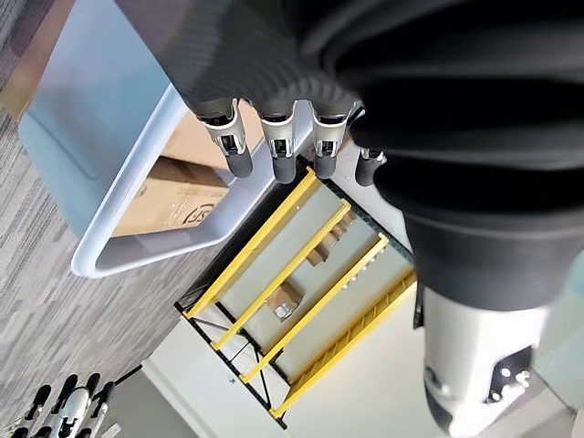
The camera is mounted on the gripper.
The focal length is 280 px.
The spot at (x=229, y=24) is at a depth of 0.068 m.
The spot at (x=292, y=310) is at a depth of 1.730 m.
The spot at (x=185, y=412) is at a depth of 2.079 m.
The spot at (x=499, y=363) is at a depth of 0.064 m.
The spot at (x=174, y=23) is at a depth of 0.071 m.
